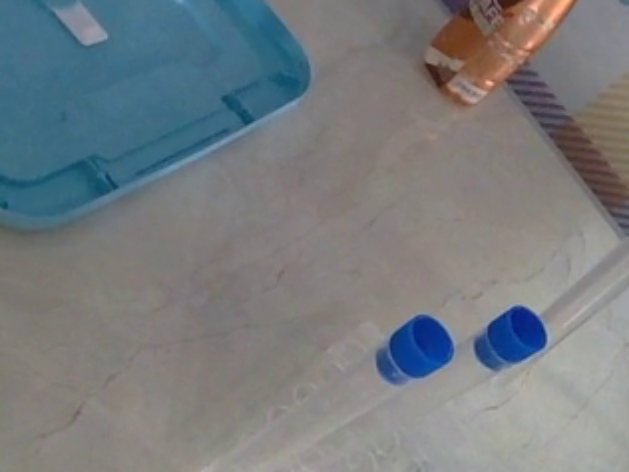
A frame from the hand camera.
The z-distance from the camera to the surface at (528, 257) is 0.543 meters.
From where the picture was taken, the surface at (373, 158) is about 0.507 meters away.
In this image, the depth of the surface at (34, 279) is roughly 0.339 meters.
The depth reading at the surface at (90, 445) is 0.315 meters.
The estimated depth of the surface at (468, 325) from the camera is 0.476 meters.
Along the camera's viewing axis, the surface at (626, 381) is 0.531 meters out.
